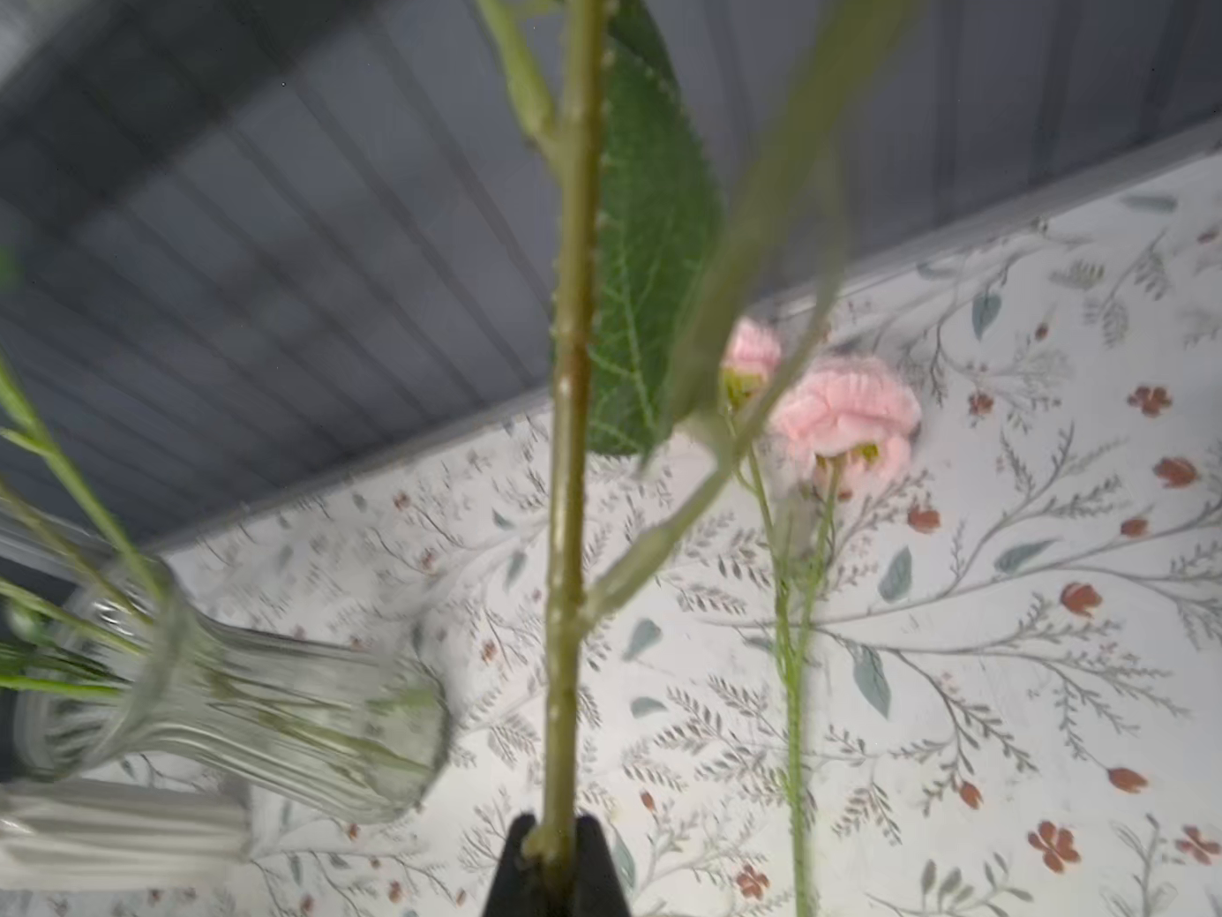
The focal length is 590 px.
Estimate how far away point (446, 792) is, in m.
0.395
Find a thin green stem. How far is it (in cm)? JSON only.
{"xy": [11, 680], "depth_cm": 25.6}
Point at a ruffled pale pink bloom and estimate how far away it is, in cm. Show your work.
Pixel: (846, 415)
Edge pixels: (802, 376), (904, 471)
Size in the image = √((904 - 802)² + (471 - 376)²) = 139 px
Real size ≈ 7.7 cm
Depth = focal length × real size / size in the image = 590 × 7.7 / 139 = 32.7 cm
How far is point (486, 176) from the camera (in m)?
0.376
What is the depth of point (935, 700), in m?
0.291
